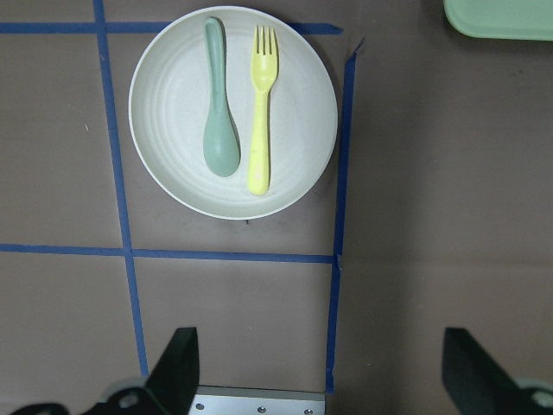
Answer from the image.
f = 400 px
viewer distance to the spot at pixel (527, 187) = 42.2 centimetres.
which farther the spot at pixel (540, 396) vs the spot at pixel (433, 242) = The spot at pixel (433, 242).
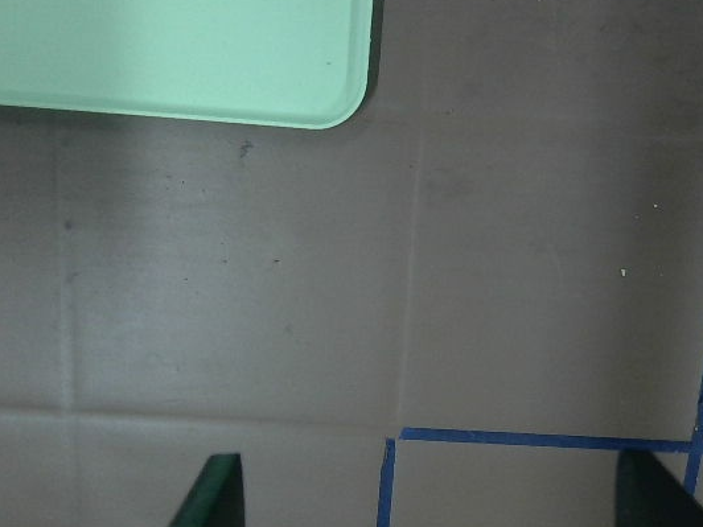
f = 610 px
viewer distance to the spot at pixel (346, 214) = 43.5 centimetres.
